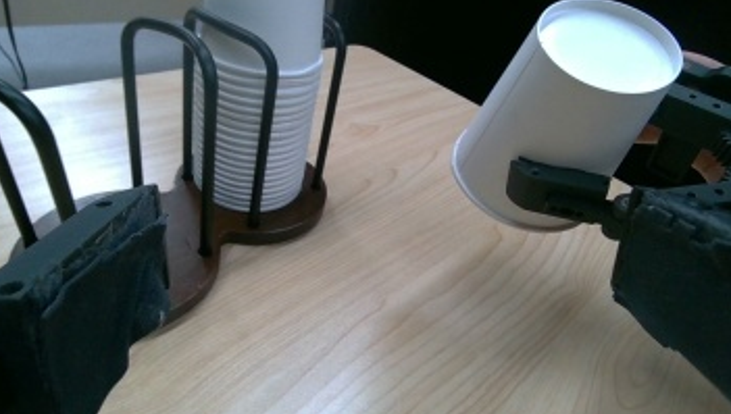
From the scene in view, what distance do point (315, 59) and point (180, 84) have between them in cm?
24.3

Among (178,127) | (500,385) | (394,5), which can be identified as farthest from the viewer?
(394,5)

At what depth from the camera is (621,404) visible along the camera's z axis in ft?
0.848

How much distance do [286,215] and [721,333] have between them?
25.1cm

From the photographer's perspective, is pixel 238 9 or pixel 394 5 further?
pixel 394 5

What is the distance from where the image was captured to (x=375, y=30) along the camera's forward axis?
4.544 ft

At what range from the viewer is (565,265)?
13.61 inches

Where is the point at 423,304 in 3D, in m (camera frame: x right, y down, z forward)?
(0.035, 0.060, 0.282)

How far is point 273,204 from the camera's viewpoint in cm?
29.7

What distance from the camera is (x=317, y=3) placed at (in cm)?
23.9

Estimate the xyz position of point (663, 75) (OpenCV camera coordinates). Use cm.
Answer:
(11.5, -5.1, 17.8)

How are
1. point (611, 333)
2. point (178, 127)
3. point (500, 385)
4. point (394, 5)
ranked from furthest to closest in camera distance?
1. point (394, 5)
2. point (178, 127)
3. point (611, 333)
4. point (500, 385)

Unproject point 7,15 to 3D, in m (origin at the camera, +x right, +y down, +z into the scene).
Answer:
(-0.968, -0.518, 1.141)

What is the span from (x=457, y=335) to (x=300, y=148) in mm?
149

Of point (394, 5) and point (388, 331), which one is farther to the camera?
point (394, 5)

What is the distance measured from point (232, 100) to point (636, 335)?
0.293 m

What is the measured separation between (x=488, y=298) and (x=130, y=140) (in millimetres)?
243

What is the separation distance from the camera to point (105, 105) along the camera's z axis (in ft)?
1.242

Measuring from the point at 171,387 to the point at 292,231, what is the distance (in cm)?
12.0

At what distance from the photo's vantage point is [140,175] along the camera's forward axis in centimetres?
27.0

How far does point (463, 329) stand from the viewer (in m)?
0.274

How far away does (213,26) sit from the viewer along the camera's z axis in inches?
8.70
